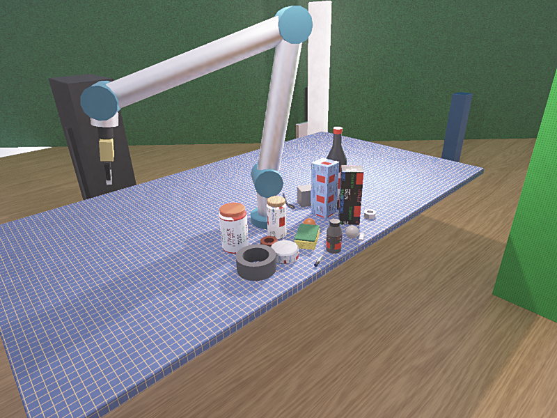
Estimate the camera's range to the spot at <301, 175>. Reply in plain English. -> It's roughly 1.733 m from the lens.
Estimate the camera's range to the bottle located at <333, 237>. Reply in plain English. -> It's roughly 1.113 m from the lens.
Estimate the camera's range to the spot at <372, 217>. Reply in plain English. -> It's roughly 1.326 m from the lens.
Estimate the camera's range to the sponge located at <307, 236>. Reply in plain English. -> It's roughly 1.166 m from the lens.
